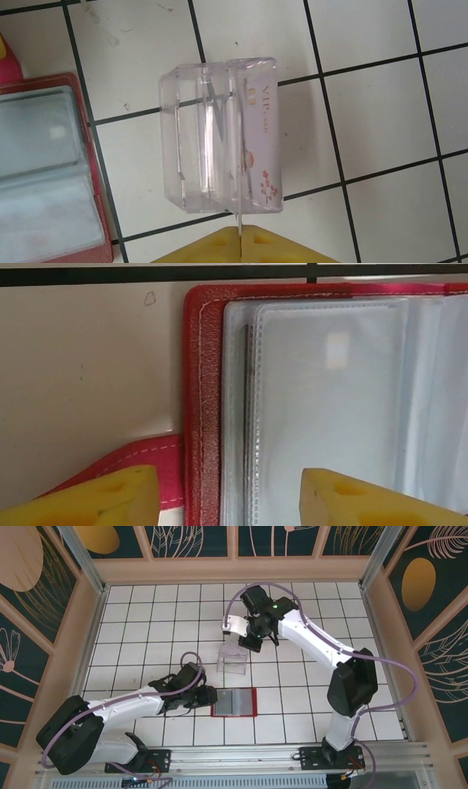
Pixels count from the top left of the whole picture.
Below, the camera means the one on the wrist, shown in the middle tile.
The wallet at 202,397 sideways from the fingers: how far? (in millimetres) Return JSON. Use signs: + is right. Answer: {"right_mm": -7}
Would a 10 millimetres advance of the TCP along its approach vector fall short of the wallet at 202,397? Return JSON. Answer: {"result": true}
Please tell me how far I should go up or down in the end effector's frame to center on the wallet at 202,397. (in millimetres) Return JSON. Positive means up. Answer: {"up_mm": 8}
